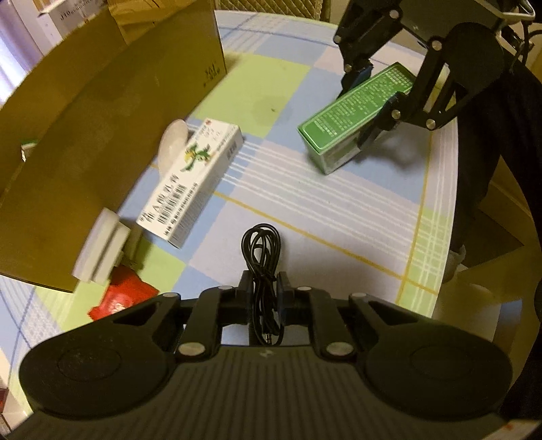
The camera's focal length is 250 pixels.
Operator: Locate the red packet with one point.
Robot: (119, 301)
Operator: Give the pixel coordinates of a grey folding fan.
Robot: I can't see the grey folding fan here.
